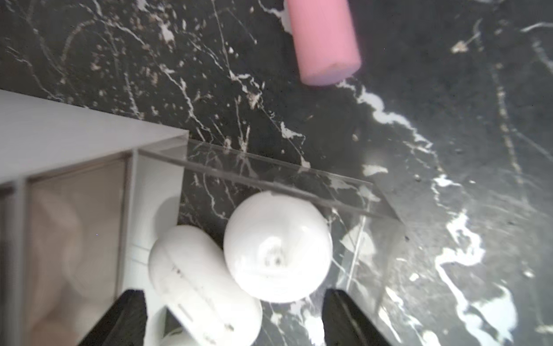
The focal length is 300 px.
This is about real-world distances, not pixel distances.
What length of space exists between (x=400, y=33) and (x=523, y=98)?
5.4cm

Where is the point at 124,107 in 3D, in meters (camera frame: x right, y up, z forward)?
(-0.091, 0.037, 0.163)

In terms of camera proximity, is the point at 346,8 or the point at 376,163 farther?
the point at 376,163

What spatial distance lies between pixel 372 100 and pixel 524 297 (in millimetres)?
103

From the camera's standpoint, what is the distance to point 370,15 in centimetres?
13.4

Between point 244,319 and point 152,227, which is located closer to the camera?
point 244,319

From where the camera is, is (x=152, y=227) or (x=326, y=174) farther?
(x=152, y=227)

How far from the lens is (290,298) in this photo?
131 mm

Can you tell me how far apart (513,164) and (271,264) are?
109mm

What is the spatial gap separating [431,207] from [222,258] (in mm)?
101

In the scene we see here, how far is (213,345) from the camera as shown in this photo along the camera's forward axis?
0.493ft

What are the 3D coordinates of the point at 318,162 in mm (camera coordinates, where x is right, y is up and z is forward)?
(20, 6, 152)

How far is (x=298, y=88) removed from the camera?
14.6 cm

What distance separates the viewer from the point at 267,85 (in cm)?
14.8

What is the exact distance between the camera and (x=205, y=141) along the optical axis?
15.9 cm

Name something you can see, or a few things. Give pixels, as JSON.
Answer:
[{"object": "open clear drawer", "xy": [279, 178]}]

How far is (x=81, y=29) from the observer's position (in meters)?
0.157

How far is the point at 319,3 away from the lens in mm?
118
